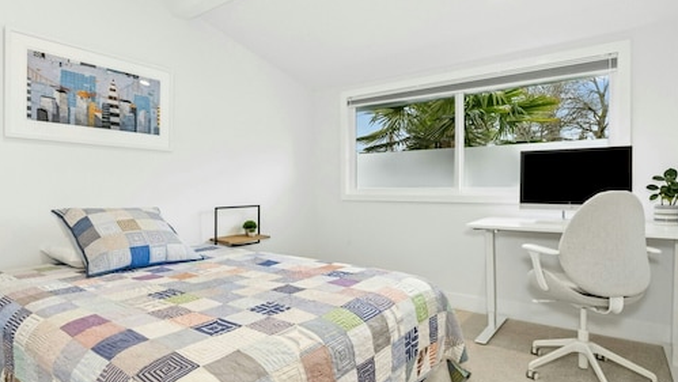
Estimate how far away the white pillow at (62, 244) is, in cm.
227.3
